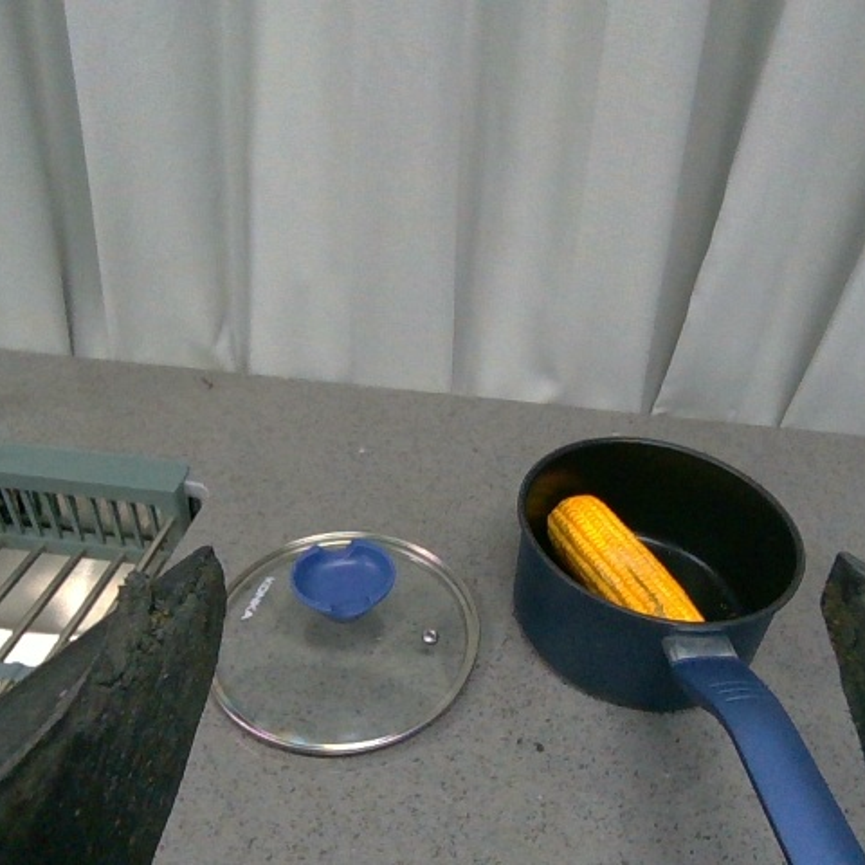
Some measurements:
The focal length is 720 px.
Fingertips to the pot at (x=727, y=539), what's the distance? Answer: 0.433 m
the depth at the corn at (x=615, y=566)? Answer: 0.436 m
With respect to the gripper, is the corn at (x=615, y=566) located on the left or on the right? Answer: Right
